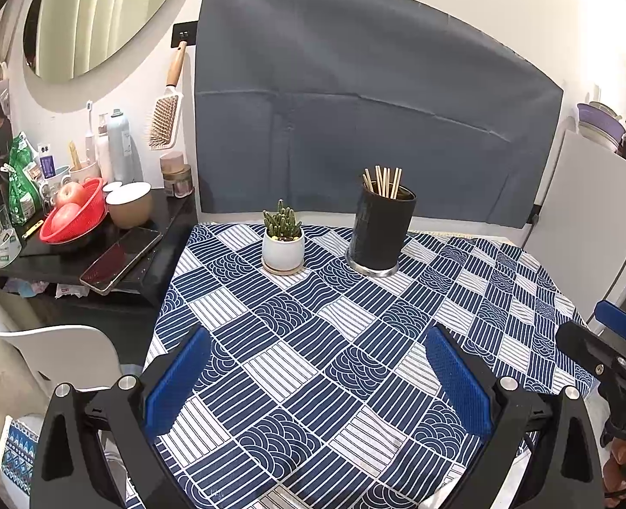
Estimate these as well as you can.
The depth at the phone at (121,257) is 36.2 cm.
From the viewpoint of this photo, the bench at (300,359) is 34.6 cm away.
The real-world distance between the bench at (300,359) and the phone at (121,257) is approximately 33.3 cm.
Pixel (204,49) appears at a camera distance of 41.6 cm.
